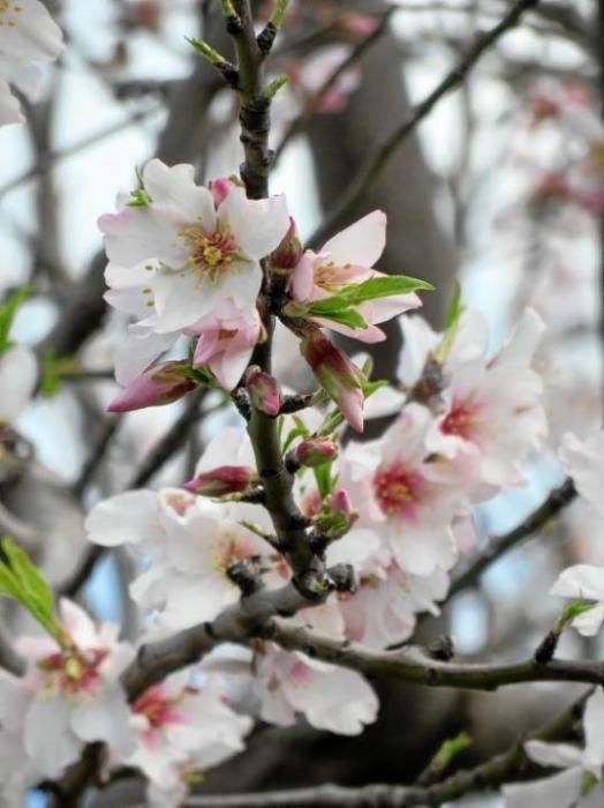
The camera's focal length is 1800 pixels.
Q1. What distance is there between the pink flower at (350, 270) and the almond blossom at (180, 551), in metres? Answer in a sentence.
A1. The almond blossom at (180, 551) lies at a distance from the pink flower at (350, 270) of about 0.101 metres.

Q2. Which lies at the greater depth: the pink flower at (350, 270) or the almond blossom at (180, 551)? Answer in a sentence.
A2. From the camera's viewpoint, the farther of the pink flower at (350, 270) and the almond blossom at (180, 551) is the almond blossom.

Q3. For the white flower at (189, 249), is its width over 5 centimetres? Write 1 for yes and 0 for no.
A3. 0

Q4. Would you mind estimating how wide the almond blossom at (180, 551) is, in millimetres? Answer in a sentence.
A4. The estimated width of the almond blossom at (180, 551) is 39 millimetres.

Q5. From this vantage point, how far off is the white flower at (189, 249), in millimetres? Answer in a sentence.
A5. From the viewpoint of this photo, the white flower at (189, 249) is 345 millimetres away.

